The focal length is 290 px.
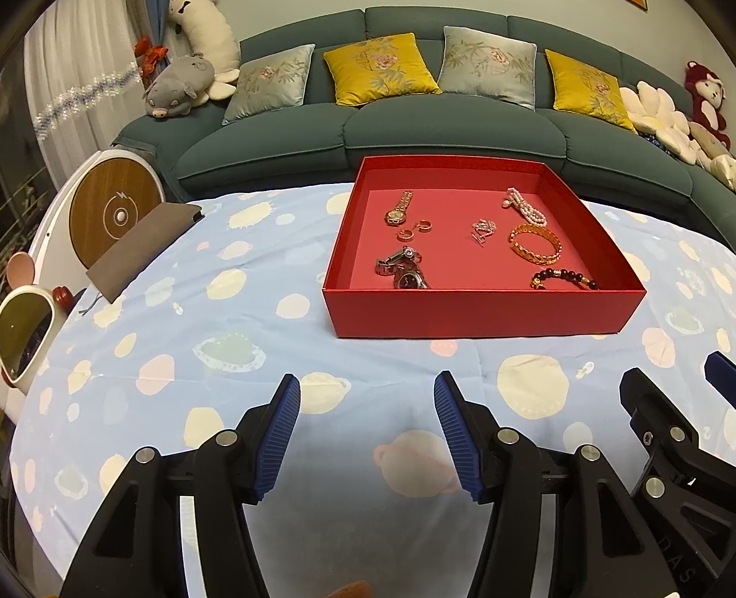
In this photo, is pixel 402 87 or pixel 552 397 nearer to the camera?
pixel 552 397

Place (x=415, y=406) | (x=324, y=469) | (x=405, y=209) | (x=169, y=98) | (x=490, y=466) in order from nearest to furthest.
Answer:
(x=490, y=466), (x=324, y=469), (x=415, y=406), (x=405, y=209), (x=169, y=98)

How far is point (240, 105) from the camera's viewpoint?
103.5 cm

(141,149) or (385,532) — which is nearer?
(385,532)

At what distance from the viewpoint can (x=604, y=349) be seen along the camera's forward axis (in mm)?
174

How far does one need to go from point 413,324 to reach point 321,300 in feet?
0.285

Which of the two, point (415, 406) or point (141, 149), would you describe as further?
point (141, 149)

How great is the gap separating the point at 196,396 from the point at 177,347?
0.062 m

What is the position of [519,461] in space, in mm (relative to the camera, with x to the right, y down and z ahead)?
(41, 43, 62)

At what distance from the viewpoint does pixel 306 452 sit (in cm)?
15.7

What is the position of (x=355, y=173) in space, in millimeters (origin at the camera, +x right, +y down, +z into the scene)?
(-42, -411, 906)

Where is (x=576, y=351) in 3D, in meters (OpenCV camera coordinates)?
(0.157, 0.038, 0.179)

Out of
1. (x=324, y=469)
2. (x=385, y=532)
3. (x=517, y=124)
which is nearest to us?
(x=385, y=532)

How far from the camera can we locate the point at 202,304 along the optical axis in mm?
258

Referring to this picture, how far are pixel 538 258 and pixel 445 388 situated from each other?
0.201 m

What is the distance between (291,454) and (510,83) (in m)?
1.327

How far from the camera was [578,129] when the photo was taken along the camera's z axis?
68.1 cm

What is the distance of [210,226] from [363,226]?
231 mm

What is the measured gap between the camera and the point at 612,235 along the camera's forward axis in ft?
0.884

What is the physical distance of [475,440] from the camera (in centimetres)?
7.6

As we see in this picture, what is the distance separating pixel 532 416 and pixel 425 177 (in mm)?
301

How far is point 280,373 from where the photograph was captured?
198 millimetres

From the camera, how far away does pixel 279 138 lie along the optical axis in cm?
83.2
